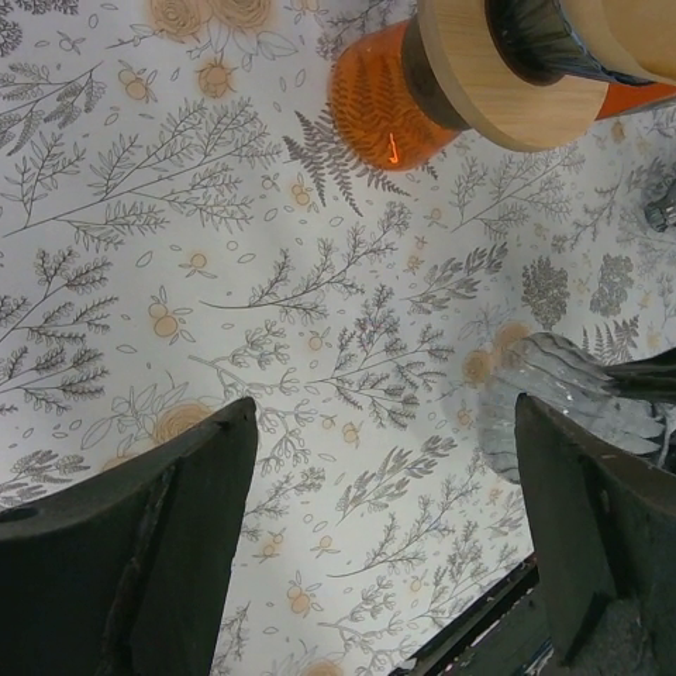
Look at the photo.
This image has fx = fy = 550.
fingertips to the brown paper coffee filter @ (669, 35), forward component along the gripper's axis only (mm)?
Roughly 150 mm ahead of the tips.

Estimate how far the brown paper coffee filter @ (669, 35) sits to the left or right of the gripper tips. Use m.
Probably 0.113 m right.

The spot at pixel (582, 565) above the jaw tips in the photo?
No.

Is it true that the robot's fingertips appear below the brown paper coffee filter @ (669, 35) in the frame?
Yes.

